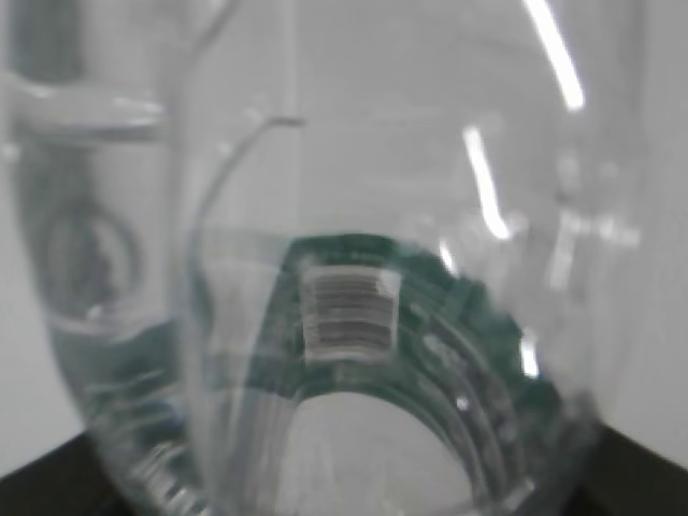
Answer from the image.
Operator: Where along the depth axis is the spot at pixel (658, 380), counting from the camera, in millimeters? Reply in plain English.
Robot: In this image, the depth of the spot at pixel (658, 380) is roughly 244 mm.
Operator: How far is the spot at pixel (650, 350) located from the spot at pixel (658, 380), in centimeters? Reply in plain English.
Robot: The distance from the spot at pixel (650, 350) to the spot at pixel (658, 380) is 1.3 cm.
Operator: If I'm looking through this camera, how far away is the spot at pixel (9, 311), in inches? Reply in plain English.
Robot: In this image, the depth of the spot at pixel (9, 311) is roughly 11.3 in.
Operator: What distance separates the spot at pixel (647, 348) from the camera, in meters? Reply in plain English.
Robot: The distance between the lens and the spot at pixel (647, 348) is 0.247 m.
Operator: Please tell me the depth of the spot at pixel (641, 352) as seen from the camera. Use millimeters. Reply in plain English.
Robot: The range from the camera to the spot at pixel (641, 352) is 247 mm.
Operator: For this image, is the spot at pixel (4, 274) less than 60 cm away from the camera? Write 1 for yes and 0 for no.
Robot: 1
